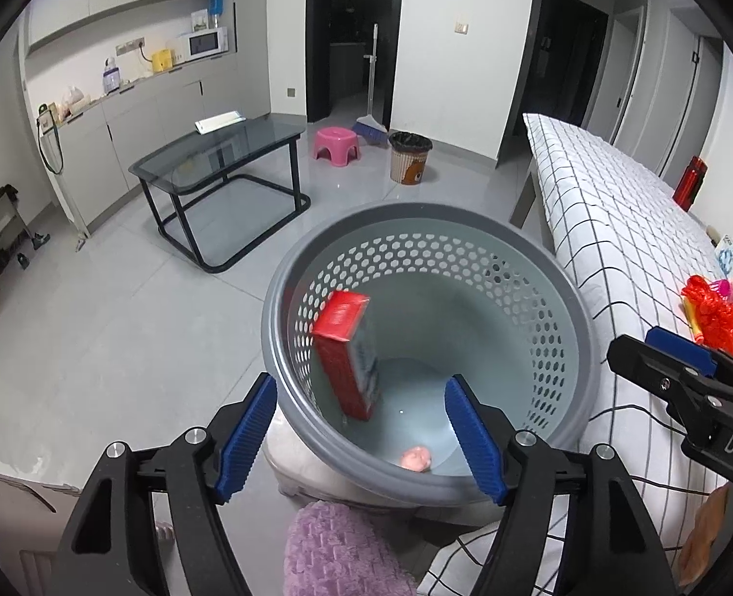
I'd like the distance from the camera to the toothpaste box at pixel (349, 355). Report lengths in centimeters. 25.8 centimeters
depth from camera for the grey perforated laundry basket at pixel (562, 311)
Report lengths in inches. 9.0 inches
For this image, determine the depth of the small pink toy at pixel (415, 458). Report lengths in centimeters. 33.7 centimeters
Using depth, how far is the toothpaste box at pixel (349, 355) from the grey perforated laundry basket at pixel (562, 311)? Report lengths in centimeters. 19.9 centimeters
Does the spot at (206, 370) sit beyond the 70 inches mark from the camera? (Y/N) N
